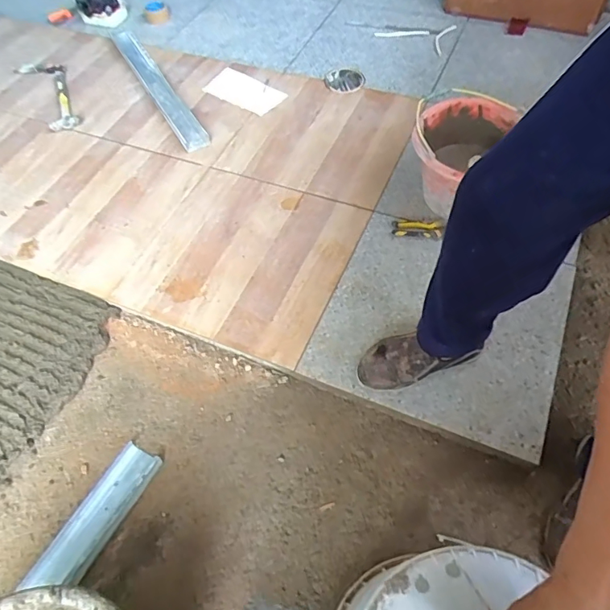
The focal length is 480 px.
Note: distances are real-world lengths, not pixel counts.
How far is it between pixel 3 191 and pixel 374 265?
1016 mm

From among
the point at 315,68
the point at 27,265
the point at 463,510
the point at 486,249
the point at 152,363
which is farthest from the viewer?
the point at 315,68

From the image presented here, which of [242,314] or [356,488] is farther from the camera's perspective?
[242,314]

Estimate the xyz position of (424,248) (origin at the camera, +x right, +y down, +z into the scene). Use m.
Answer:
(0.283, -0.135, 1.134)

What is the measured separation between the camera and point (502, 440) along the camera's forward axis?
2.939 feet

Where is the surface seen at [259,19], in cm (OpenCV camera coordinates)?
(-15.6, -98.2, 164.5)

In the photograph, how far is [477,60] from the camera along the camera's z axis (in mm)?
1566

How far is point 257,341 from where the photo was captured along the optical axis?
1.036 m

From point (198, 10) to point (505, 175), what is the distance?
152.9 centimetres

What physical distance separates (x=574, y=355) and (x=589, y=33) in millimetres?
1216

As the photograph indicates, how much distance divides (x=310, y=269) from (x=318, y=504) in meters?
0.507

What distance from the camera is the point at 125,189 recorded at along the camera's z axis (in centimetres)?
126.7

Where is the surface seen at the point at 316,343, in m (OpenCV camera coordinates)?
(0.025, 0.082, 1.021)

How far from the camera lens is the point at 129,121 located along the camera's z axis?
4.621 ft

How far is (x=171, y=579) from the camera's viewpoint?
0.829m

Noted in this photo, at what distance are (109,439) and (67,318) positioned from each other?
0.309 metres

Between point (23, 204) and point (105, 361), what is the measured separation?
0.547 m

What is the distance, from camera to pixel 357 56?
5.139 ft

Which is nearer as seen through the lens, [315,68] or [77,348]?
[77,348]

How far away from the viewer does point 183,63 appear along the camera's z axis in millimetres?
1508

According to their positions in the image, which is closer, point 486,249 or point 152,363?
point 486,249

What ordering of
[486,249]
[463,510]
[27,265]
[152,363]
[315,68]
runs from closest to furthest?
[486,249] < [463,510] < [152,363] < [27,265] < [315,68]

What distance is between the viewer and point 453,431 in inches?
35.79
